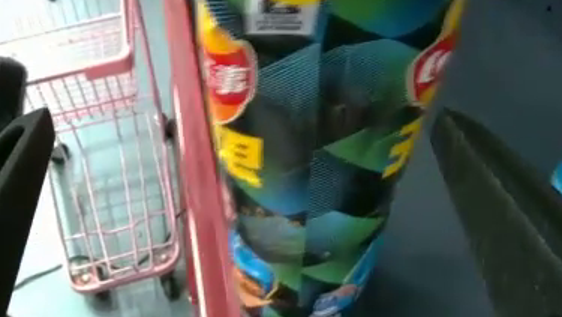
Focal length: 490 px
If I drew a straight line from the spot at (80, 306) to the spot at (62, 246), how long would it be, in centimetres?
Roughly 16 centimetres in a straight line.

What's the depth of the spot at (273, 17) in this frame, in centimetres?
About 12 centimetres.

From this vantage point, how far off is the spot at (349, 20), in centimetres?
12 centimetres, roughly.

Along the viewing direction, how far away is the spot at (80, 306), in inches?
Roughly 48 inches from the viewpoint.

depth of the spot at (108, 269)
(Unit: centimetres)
113 centimetres, roughly.

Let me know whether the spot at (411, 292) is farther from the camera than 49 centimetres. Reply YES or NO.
NO

